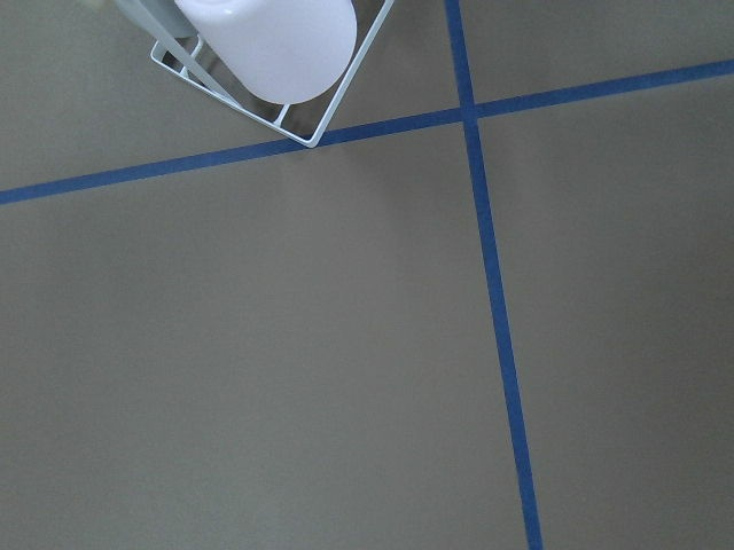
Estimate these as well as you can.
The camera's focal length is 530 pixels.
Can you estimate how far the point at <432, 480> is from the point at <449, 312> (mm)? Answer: 119 mm.
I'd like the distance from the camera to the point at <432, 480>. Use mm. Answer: 375 mm.
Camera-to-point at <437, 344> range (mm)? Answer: 374 mm.
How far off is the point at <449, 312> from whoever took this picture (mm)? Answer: 374 mm.
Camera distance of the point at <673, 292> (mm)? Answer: 359 mm.
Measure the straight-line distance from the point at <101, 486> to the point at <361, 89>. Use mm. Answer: 350 mm.
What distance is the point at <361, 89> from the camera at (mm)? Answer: 379 mm.
